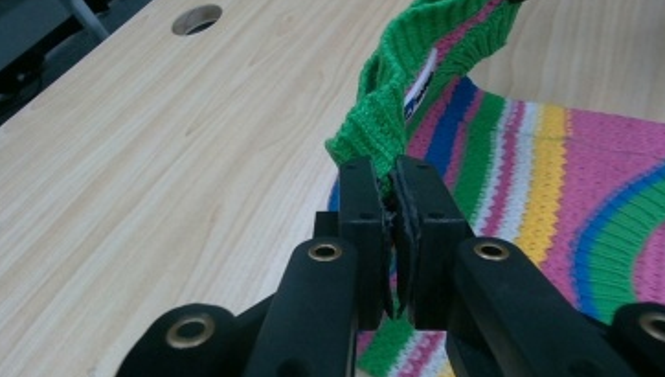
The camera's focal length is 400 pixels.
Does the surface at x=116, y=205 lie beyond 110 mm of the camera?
Yes
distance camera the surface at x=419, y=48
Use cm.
Around 13.7 cm
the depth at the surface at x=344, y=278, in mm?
Around 67 mm
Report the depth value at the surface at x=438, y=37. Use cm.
Around 14.0 cm
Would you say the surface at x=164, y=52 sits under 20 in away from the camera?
Yes
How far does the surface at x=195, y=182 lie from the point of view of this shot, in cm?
Around 25.2 cm
